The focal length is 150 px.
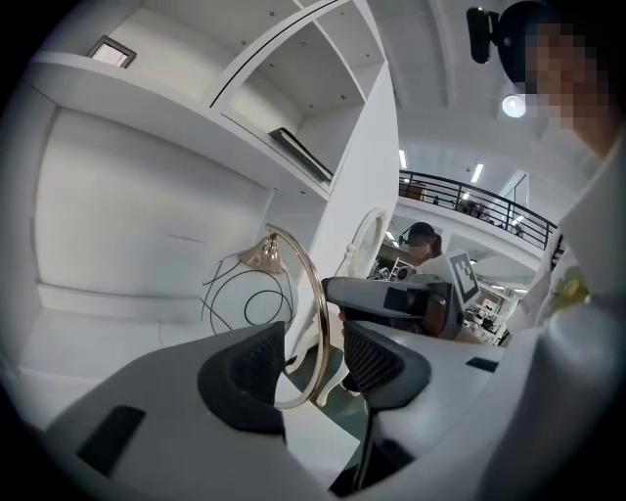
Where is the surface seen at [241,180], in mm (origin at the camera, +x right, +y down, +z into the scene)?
(-224, -215, 403)

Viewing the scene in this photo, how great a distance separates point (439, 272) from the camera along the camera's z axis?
13.3 cm

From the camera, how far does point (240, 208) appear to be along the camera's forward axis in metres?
0.436

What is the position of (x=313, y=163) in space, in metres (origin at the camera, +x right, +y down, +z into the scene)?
(-0.001, -0.159, 0.248)

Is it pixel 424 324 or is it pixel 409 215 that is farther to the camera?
pixel 409 215

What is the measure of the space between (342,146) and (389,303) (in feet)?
1.229

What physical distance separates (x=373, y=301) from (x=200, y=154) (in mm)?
488

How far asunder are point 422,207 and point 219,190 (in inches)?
156.62

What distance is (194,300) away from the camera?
1.316 ft

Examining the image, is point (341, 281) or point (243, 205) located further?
point (243, 205)

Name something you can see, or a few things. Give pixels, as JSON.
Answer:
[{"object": "gold ring", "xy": [316, 294]}]

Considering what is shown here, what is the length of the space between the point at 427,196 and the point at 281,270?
4.604 m

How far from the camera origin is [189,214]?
0.330 metres

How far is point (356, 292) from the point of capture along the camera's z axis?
12.2cm

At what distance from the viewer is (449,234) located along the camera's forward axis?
8.742 ft

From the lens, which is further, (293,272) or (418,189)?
(418,189)

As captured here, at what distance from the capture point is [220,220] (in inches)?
15.86

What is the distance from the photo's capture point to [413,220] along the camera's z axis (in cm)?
318.9
